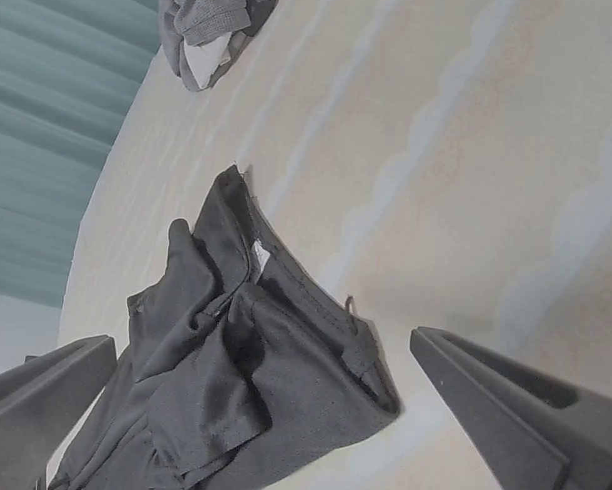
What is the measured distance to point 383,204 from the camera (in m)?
0.148

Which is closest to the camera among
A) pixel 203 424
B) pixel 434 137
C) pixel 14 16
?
pixel 434 137

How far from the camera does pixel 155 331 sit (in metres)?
0.272

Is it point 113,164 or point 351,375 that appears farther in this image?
point 113,164

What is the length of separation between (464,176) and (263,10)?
0.965ft

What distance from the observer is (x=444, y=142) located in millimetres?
129

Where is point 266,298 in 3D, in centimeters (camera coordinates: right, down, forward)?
(-2.1, 3.0, 18.0)

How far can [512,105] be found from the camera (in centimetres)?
10.8

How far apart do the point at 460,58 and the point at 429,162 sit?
2.02 inches

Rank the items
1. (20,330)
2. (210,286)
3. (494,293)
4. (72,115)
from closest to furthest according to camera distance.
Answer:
1. (494,293)
2. (210,286)
3. (72,115)
4. (20,330)

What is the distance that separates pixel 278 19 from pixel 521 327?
32.1 cm

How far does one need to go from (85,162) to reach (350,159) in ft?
6.183

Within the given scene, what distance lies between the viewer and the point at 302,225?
0.615 ft

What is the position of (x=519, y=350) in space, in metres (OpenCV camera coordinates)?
(0.068, 0.035, 0.096)

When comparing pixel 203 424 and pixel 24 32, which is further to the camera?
pixel 24 32

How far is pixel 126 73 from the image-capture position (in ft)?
4.214

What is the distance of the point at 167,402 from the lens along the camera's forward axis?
0.703 ft

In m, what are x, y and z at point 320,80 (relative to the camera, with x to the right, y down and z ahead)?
(0.013, -0.110, 0.202)

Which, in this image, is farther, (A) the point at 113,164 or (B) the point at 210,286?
(A) the point at 113,164

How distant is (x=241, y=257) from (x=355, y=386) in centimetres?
11.0

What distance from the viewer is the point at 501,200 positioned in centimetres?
10.8

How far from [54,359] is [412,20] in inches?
8.37

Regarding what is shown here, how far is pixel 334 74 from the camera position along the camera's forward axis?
0.631 feet
